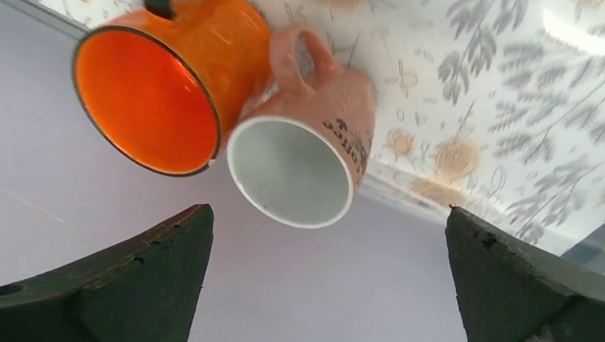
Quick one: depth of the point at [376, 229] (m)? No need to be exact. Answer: ~0.33 meters
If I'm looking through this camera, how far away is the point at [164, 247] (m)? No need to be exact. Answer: ~0.11 meters
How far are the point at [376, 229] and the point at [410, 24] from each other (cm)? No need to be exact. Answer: ~16 centimeters
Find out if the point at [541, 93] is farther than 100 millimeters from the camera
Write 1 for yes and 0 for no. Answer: 1
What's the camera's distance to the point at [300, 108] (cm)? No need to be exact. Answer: ~20 centimeters
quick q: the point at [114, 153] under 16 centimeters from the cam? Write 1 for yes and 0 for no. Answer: 0
